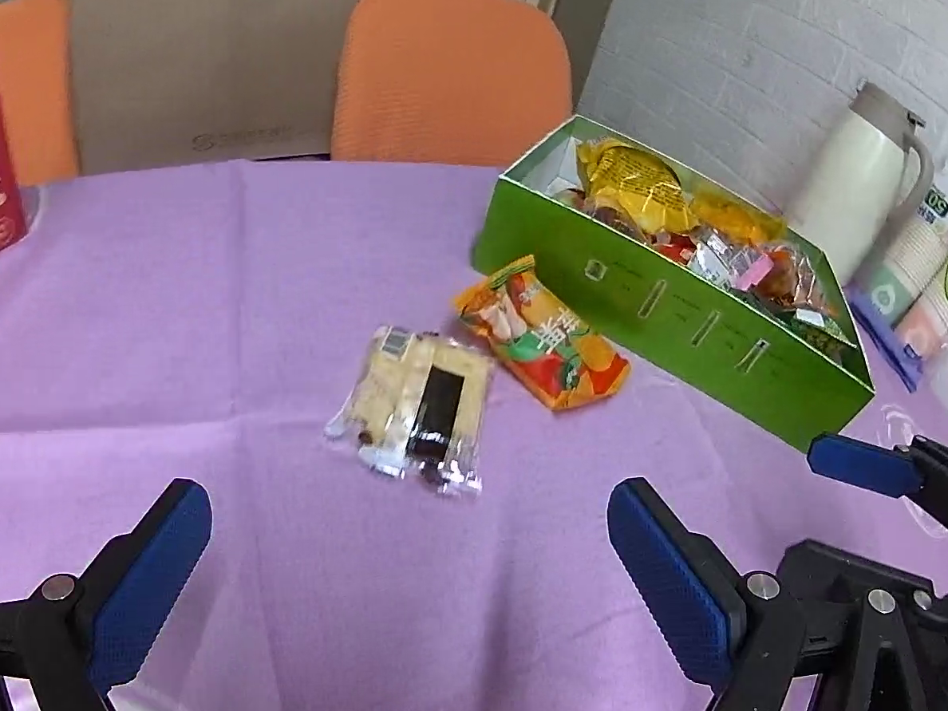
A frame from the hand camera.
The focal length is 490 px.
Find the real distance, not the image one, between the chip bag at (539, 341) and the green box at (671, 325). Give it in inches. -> around 3.5 inches
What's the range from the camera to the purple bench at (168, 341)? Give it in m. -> around 0.229 meters
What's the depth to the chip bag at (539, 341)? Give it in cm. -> around 24.4 centimeters
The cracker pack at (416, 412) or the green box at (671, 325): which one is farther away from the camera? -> the green box
